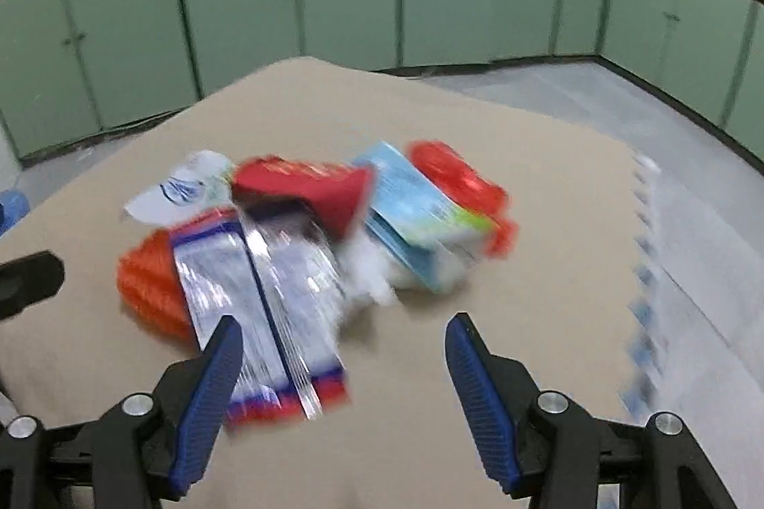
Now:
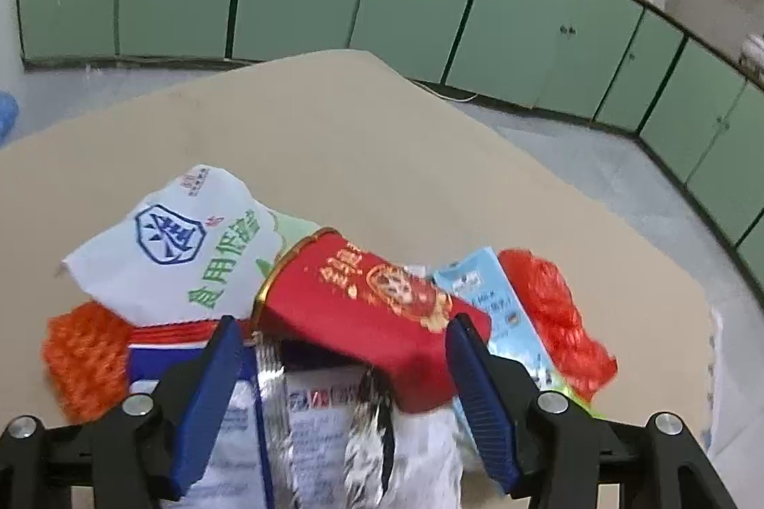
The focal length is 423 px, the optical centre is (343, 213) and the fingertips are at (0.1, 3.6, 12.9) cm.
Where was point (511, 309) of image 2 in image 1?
[414, 176]
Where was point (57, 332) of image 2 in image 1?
[125, 262]
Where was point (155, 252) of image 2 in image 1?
[176, 200]
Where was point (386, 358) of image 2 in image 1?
[314, 194]
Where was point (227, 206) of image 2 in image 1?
[215, 170]
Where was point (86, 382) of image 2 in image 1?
[149, 281]
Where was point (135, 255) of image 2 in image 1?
[160, 202]
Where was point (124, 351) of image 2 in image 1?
[170, 249]
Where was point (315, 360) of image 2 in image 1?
[274, 211]
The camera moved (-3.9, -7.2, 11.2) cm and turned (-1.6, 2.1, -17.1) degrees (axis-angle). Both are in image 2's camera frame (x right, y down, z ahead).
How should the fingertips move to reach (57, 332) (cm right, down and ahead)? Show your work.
In image 1: (125, 262)
Lens distortion: too large to triangulate
Depth ≈ 15.1 cm
Right of the camera ≈ -12.7 cm
Down from the camera ≈ 5.3 cm
Offset = (right, down, depth) − fingertips = (-12.7, 5.3, 15.1) − (0.1, 3.6, 12.9) = (-12.8, 1.7, 2.2) cm
Between the fingers? no
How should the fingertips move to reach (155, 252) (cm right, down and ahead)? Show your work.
In image 1: (176, 200)
Lens distortion: too large to triangulate
Depth ≈ 16.4 cm
Right of the camera ≈ -7.9 cm
Down from the camera ≈ 1.6 cm
Offset = (right, down, depth) − fingertips = (-7.9, 1.6, 16.4) − (0.1, 3.6, 12.9) = (-8.0, -2.0, 3.5) cm
Between the fingers? no
